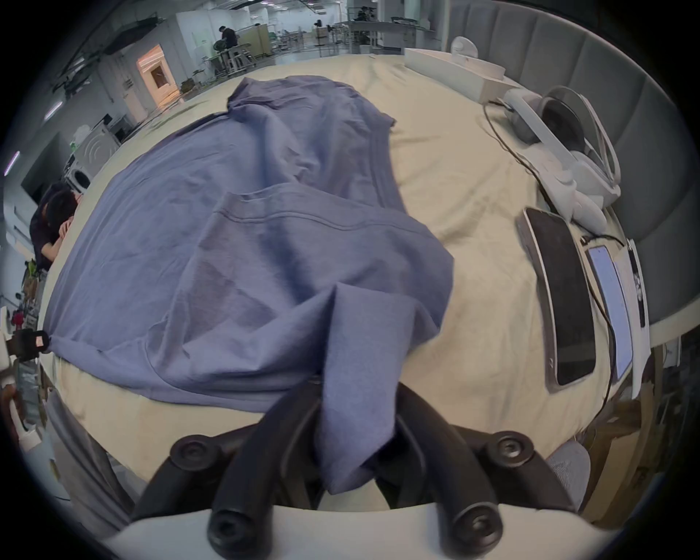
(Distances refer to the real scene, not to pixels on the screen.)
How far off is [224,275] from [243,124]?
26.7 centimetres

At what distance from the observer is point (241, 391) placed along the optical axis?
0.110m

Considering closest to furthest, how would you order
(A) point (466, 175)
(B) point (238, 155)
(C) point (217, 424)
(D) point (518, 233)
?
(C) point (217, 424), (D) point (518, 233), (A) point (466, 175), (B) point (238, 155)

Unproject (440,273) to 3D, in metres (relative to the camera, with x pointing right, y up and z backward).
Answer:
(0.056, 0.004, -0.120)

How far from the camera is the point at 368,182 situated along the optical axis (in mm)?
163

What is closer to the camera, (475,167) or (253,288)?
(253,288)

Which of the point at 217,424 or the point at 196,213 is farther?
the point at 196,213

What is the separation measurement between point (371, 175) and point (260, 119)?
0.210 metres

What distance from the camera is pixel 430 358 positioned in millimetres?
110

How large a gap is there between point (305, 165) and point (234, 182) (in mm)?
75

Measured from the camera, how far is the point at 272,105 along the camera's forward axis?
0.789ft

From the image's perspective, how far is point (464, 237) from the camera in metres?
0.140

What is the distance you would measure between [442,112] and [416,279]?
294 millimetres

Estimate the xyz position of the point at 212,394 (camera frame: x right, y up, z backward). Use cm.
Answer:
(-9.4, -7.8, -10.7)

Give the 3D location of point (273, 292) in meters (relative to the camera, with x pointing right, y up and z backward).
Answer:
(-0.049, -0.008, -0.128)

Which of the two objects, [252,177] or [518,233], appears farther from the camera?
[252,177]

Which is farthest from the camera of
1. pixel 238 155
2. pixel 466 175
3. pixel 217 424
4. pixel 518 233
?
pixel 238 155

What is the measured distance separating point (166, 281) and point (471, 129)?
0.401 m

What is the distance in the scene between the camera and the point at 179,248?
5.80 inches

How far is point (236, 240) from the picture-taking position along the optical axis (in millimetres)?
139

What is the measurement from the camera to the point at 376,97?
243 mm

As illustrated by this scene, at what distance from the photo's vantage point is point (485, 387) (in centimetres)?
10.0

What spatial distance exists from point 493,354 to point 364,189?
155 millimetres
